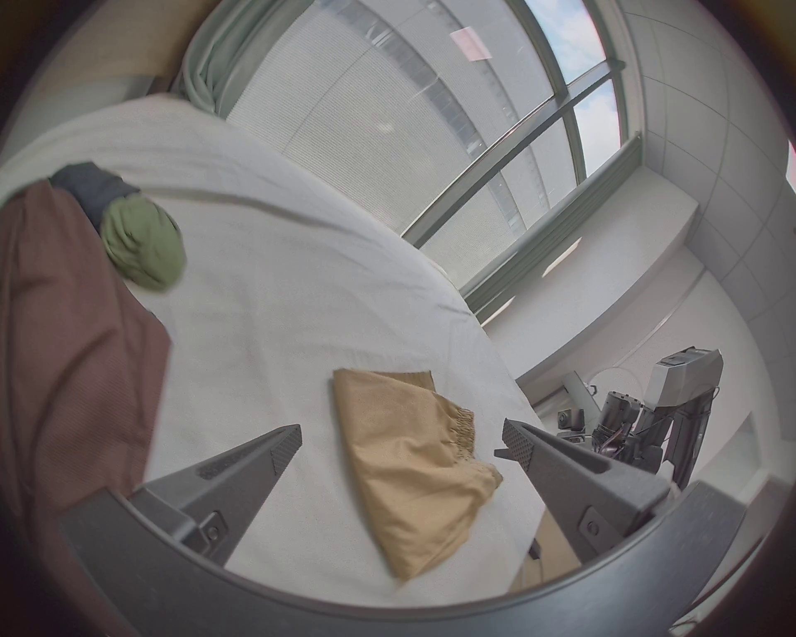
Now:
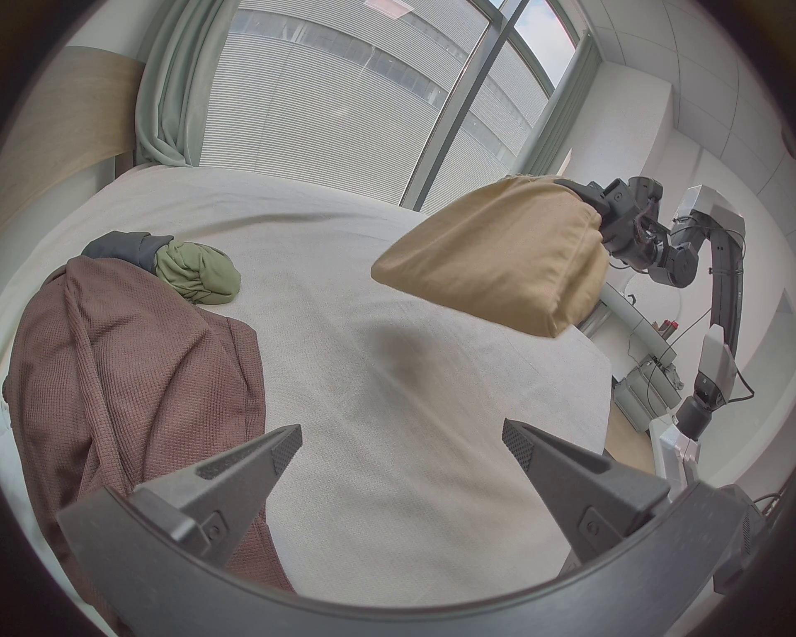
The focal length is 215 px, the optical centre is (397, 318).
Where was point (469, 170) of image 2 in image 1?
[480, 226]
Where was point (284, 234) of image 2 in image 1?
[262, 228]
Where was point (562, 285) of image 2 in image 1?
hidden
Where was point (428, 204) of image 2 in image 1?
[430, 244]
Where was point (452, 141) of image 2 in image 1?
[474, 193]
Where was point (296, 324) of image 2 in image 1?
[221, 348]
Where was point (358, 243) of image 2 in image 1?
[339, 264]
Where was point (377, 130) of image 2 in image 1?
[408, 156]
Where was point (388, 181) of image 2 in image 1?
[400, 209]
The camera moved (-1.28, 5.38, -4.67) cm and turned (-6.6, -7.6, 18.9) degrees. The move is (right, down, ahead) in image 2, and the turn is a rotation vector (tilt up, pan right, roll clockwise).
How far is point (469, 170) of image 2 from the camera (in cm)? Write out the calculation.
In image 1: (480, 226)
Lens distortion: too large to triangulate
Estimated depth: about 135.4 cm
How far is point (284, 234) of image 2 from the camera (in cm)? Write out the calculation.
In image 1: (262, 228)
Lens distortion: too large to triangulate
Estimated depth: about 40.8 cm
